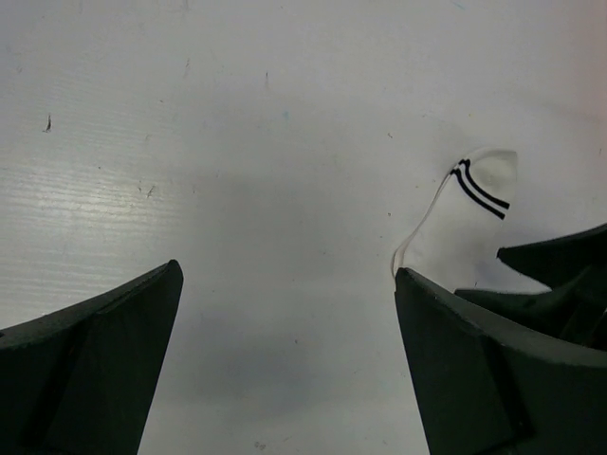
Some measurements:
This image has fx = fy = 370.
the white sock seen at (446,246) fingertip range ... 264 millimetres.
